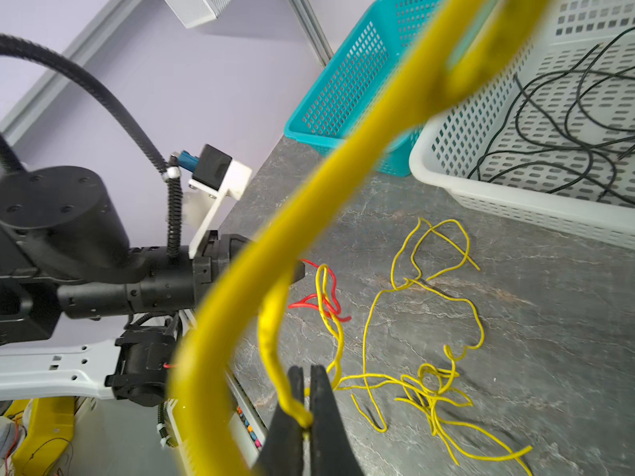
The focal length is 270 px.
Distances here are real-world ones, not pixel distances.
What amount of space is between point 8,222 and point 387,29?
2.172 feet

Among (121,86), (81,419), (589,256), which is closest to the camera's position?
(589,256)

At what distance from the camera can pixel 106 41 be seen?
1.499ft

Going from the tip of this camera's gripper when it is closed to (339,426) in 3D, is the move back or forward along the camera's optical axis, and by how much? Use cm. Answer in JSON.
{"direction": "back", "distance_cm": 2.6}

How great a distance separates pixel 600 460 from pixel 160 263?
15.16 inches

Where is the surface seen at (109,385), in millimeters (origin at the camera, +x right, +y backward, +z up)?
(-273, -342, -181)

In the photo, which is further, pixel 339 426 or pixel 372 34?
pixel 372 34

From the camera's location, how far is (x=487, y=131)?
0.374 metres

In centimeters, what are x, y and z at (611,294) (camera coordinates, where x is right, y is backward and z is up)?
(27.0, -26.1, -4.8)

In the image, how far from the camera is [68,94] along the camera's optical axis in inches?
17.64

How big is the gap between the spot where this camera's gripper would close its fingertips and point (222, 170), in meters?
0.185

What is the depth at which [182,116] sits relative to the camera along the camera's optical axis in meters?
0.578

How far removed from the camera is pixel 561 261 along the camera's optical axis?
0.290m

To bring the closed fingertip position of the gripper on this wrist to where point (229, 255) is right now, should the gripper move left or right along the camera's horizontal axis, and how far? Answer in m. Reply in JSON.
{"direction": "left", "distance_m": 0.072}

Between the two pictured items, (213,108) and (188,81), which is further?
(213,108)

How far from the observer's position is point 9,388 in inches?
12.39

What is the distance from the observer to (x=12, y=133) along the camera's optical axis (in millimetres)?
409

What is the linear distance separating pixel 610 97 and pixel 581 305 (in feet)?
0.799

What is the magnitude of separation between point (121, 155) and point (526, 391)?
0.717 m

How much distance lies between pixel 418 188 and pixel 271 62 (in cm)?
52.4

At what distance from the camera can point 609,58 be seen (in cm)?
34.8

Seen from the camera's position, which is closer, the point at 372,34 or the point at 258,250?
the point at 258,250

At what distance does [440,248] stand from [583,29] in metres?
0.340

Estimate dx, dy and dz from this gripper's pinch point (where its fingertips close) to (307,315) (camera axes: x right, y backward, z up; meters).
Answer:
(-0.011, -0.321, -0.065)

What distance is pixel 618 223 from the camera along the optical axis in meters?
0.197

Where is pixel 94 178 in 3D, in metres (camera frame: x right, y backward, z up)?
(-0.161, -0.183, 0.040)

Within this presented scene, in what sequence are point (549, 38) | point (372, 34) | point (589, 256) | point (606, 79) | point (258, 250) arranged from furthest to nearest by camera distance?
point (372, 34) → point (549, 38) → point (606, 79) → point (589, 256) → point (258, 250)
